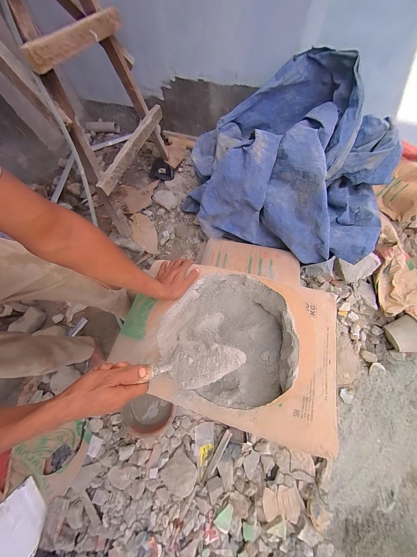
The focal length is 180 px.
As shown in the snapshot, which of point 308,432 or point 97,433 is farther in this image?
point 97,433

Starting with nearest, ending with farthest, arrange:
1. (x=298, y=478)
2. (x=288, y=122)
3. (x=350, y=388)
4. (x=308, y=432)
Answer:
(x=308, y=432) → (x=298, y=478) → (x=350, y=388) → (x=288, y=122)

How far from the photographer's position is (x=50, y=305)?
1.27m

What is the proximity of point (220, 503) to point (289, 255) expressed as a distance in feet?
4.11

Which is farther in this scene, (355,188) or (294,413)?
(355,188)

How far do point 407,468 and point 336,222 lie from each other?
1439 millimetres

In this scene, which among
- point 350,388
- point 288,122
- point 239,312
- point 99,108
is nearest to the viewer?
point 239,312

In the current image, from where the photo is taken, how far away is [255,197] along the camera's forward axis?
0.96 m

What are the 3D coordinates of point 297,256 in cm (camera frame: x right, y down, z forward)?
(51.1, -12.6, 106.0)

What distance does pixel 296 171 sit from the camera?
0.89 metres

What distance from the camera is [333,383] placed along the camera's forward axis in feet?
1.38

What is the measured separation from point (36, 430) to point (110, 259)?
27.0 centimetres

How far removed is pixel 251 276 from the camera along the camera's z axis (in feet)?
1.76

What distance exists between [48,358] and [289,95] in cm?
185.3

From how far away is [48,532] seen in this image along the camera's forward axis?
2.610 feet

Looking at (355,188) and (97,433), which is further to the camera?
(355,188)

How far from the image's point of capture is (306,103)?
1135 mm

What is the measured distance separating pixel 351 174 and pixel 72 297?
4.734 ft

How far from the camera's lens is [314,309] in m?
0.47

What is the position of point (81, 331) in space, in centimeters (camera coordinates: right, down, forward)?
(-81.6, 34.0, 117.8)

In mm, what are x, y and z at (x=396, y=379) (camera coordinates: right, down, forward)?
(1184, 636, 1155)

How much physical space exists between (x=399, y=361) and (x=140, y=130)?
226.1cm

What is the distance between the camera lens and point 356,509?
927mm
